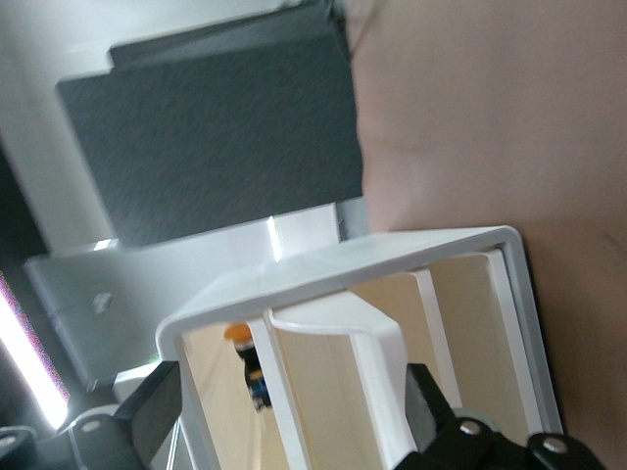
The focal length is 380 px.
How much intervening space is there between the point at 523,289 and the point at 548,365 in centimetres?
7.2

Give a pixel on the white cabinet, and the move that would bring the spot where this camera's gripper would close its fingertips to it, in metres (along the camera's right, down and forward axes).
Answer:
(392, 264), offset (0.067, -0.043, 0.121)

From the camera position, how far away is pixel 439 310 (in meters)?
0.324

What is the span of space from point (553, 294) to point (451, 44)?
0.773ft

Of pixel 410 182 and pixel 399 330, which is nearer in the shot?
pixel 399 330

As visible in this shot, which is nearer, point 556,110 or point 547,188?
point 556,110

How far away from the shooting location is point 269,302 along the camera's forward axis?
27.6 cm

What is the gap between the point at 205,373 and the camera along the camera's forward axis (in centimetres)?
33.2

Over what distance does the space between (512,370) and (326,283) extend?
7.48 inches

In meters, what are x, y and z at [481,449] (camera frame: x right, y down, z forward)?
(0.042, 0.053, 0.095)

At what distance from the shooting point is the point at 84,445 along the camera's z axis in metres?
0.096

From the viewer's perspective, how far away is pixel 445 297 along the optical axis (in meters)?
0.325

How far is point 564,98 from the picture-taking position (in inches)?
9.45

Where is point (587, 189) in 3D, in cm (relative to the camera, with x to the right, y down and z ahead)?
(17.3, -3.2, 24.0)

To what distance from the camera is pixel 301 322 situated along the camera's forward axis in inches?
9.12

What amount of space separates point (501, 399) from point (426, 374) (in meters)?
0.262

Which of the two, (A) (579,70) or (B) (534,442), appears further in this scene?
(A) (579,70)

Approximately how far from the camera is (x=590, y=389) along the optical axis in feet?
0.908
